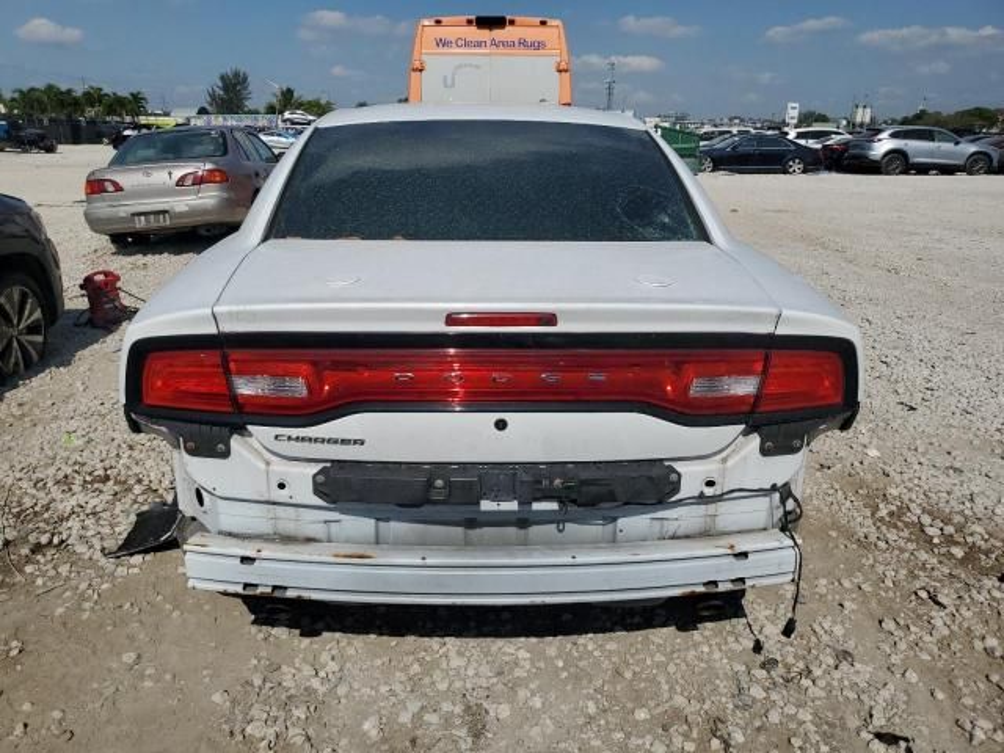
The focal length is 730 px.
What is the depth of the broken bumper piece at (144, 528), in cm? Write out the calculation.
Opposite edges: (106, 554), (176, 537)
Physical size ≈ 27.3 cm
Size in the image = √((176 − 106)² + (554 − 537)²) = 72 px
Depth = focal length × physical size ÷ size in the image = 730 × 27.3 ÷ 72 = 276.8 cm
